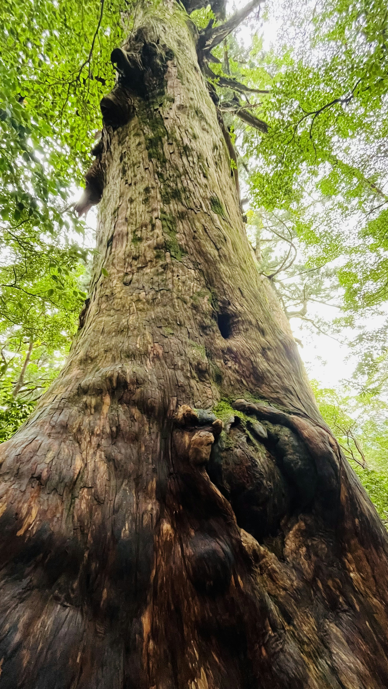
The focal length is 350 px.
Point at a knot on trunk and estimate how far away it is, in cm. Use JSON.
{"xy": [142, 65], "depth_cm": 362.8}
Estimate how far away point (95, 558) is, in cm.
161.4
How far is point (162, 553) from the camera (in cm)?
167.2
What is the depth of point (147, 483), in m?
1.819
